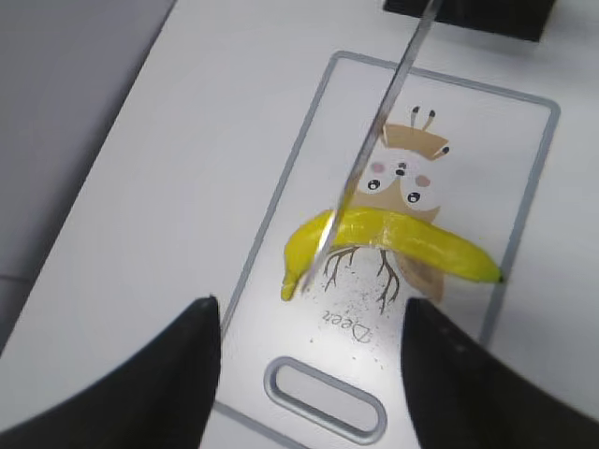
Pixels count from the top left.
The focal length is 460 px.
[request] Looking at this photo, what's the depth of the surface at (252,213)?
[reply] About 17.9 in.
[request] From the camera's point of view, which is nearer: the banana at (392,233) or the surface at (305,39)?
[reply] The banana at (392,233).
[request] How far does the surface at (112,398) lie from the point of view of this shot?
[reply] About 2.9 in.
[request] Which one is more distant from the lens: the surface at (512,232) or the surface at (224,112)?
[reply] The surface at (224,112).
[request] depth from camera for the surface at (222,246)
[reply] About 17.9 in.
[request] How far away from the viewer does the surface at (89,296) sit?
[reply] About 18.7 in.
